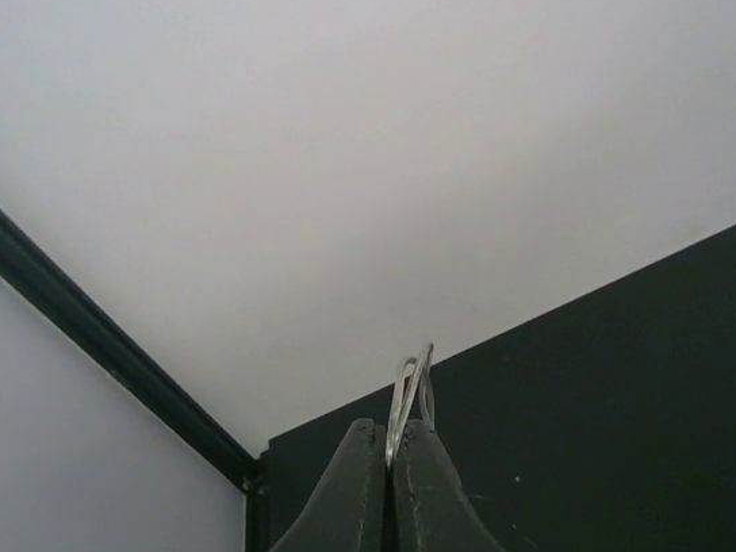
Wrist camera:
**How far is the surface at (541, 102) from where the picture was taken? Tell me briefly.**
The surface at (541, 102) has a depth from the camera of 19.7 inches.

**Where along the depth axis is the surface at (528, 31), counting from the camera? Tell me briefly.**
The surface at (528, 31) is at a depth of 18.2 inches.

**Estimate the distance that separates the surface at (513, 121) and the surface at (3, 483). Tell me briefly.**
As the crow flies, the surface at (513, 121) to the surface at (3, 483) is 20.4 inches.

